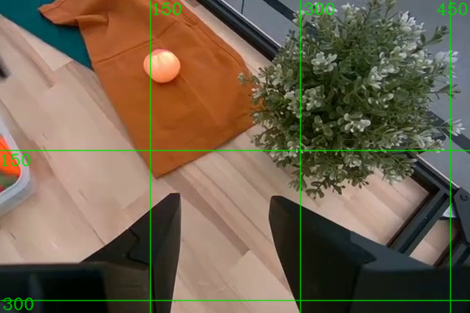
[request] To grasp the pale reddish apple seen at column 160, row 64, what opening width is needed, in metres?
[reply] approx. 0.053m
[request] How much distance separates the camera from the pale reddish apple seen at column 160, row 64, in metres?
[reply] approx. 0.429m
